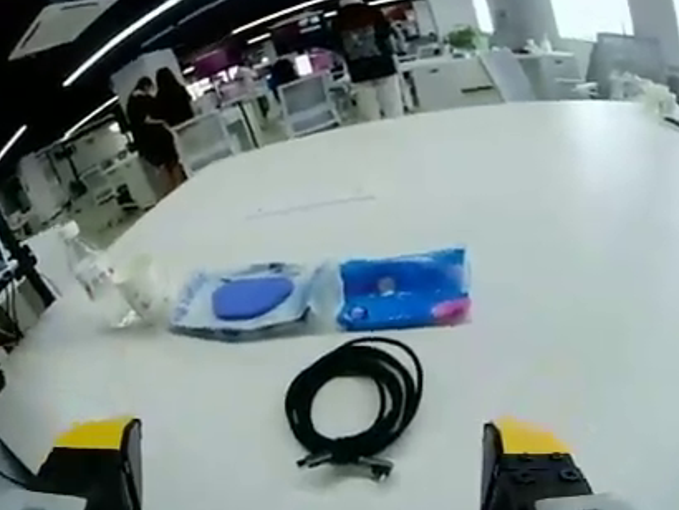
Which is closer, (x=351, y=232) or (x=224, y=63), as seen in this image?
(x=351, y=232)

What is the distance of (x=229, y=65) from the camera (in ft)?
10.251

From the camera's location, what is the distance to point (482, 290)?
33.3 centimetres

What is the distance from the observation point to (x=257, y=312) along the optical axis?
0.384 metres

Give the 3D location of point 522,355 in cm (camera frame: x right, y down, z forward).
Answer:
(15.4, 8.1, 25.6)

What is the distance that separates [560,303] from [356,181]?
1.514 feet

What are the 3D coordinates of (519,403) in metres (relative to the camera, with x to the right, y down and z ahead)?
(0.137, 0.107, 0.221)

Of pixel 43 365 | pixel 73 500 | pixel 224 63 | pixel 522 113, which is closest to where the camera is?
pixel 73 500

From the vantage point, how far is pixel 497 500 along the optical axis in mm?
69

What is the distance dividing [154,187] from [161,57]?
9.369 feet

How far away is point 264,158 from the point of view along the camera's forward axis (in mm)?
1064

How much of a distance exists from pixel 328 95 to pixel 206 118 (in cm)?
108.6

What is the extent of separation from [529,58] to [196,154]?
10.247 ft

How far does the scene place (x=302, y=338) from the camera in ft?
1.130

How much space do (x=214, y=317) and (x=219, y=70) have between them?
358.4 cm

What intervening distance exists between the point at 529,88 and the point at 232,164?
1.299 m

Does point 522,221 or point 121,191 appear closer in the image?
point 522,221

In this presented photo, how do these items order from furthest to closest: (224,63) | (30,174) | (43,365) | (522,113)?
(30,174), (224,63), (522,113), (43,365)

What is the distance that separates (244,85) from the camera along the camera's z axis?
3.335 m

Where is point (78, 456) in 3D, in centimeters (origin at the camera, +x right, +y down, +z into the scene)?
(-6.9, 5.4, 6.2)

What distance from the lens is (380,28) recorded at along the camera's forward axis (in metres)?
2.235

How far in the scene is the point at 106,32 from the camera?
124.69 inches
